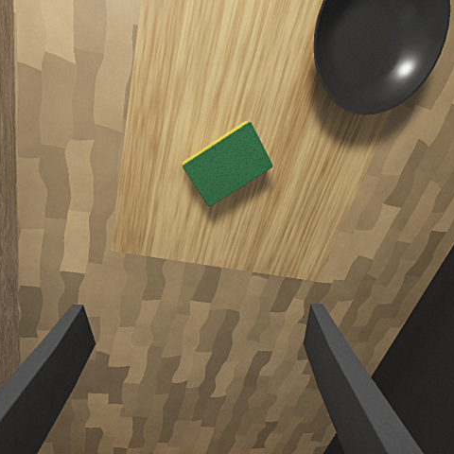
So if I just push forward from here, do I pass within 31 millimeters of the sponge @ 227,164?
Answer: Yep.
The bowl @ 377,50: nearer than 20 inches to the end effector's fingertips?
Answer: Yep.
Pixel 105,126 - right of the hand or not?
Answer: Nope.
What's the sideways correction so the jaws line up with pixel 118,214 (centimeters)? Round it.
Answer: Estimate: 14 centimeters to the left.
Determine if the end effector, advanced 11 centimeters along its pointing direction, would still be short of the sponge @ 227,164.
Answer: Yep.
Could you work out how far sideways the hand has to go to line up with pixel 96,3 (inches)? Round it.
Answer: About 5 inches to the left.
